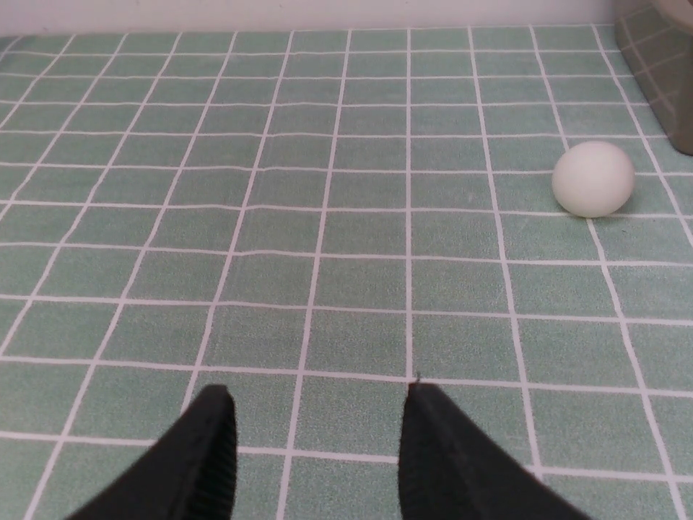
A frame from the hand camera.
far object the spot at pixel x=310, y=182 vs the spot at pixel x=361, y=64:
the spot at pixel x=361, y=64
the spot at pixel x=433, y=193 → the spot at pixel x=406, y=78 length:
14 cm
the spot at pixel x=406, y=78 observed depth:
49 cm
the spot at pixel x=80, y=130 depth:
45 cm
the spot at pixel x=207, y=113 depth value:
46 cm
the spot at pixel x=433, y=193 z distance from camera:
39 cm
